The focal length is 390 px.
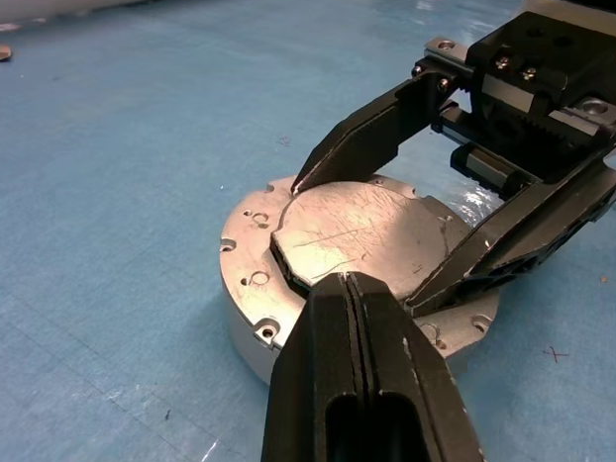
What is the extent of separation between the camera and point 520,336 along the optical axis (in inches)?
6.11

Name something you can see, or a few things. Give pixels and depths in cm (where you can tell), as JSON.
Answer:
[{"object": "lid", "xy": [359, 231], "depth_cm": 13.1}, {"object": "motor housing", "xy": [240, 334]}]

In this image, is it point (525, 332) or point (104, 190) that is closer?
point (525, 332)

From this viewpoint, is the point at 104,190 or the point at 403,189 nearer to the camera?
the point at 403,189

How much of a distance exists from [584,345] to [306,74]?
0.30m

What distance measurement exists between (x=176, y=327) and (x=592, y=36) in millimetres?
174

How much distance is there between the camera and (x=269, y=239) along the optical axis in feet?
0.43

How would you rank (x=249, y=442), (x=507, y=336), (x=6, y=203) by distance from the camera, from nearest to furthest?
(x=249, y=442), (x=507, y=336), (x=6, y=203)

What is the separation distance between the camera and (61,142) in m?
0.24

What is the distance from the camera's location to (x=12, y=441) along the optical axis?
0.11 m

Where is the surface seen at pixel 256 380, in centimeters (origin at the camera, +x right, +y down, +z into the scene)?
(-1.8, 5.2, 13.4)

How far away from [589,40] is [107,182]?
0.22m

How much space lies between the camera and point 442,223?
0.14 metres

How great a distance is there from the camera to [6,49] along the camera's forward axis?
0.34 metres

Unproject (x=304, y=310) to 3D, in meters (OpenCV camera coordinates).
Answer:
(-0.001, 0.017, 0.081)

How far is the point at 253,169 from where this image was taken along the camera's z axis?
234 mm

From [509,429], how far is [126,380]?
0.13m

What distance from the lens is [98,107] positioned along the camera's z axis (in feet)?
0.90
